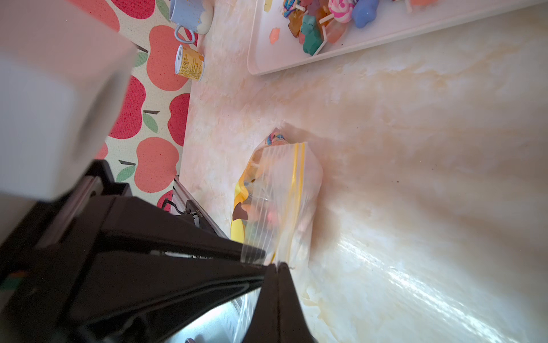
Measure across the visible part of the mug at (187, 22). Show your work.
Physical span ~ 10.0 cm
Edge pixels: (172, 22), (211, 22)
Span in the image = 211 - 172 = 39 px
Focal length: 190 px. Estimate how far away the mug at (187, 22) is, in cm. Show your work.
Distance = focal length * physical span / span in the image = 190 * 10.0 / 39 = 48.7 cm
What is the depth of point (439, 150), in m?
0.14
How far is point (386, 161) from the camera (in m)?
0.16
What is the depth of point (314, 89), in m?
0.23
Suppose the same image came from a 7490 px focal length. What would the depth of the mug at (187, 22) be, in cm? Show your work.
Distance = focal length * physical span / span in the image = 7490 * 10.0 / 39 = 1920.5 cm
